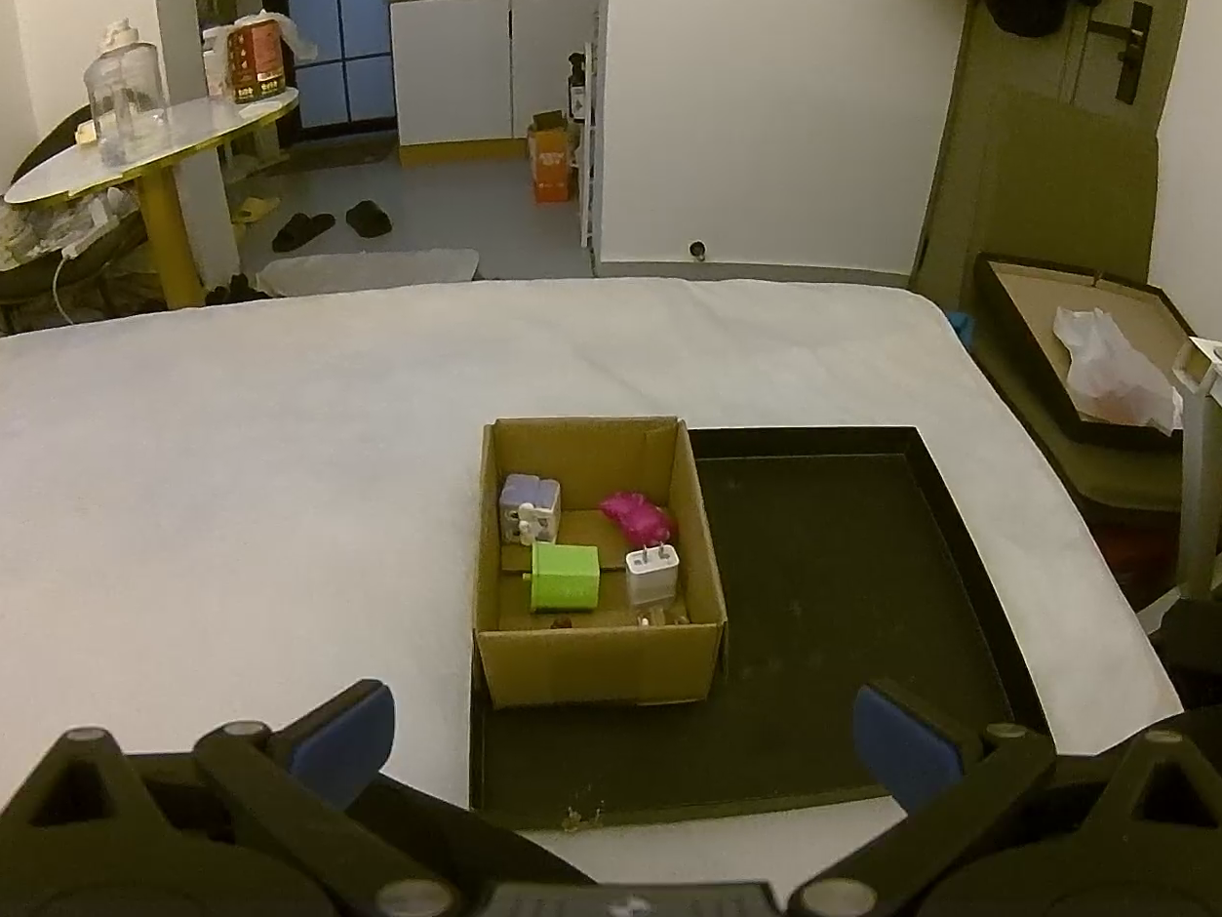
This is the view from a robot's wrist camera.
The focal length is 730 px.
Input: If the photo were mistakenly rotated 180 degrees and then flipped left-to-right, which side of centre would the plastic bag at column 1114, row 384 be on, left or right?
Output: right
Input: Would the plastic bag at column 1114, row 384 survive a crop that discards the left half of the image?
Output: yes
